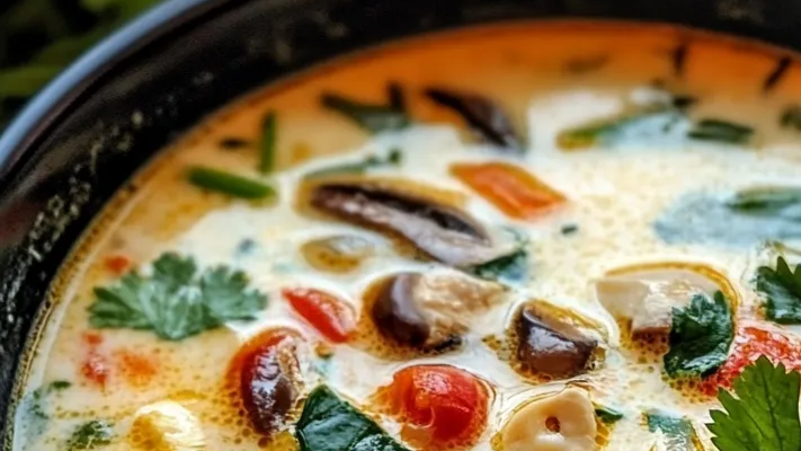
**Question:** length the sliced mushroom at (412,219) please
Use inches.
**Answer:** 1.3 in.

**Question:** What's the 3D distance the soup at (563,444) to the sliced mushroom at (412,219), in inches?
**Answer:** 2.3 in.

